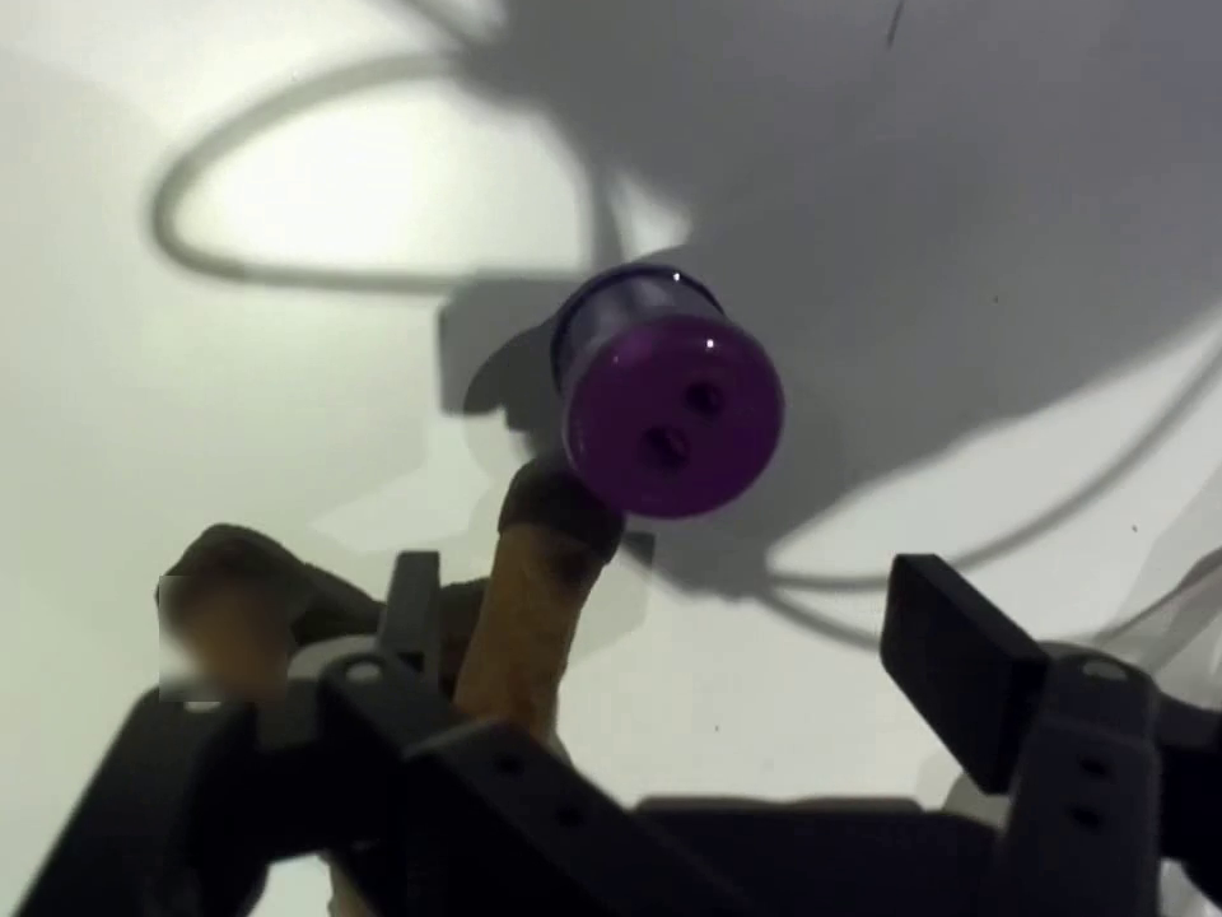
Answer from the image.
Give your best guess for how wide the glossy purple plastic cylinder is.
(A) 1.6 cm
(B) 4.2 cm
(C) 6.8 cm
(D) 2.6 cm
(B) 4.2 cm
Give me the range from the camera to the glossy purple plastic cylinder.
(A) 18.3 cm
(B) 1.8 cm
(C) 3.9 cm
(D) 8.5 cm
(A) 18.3 cm
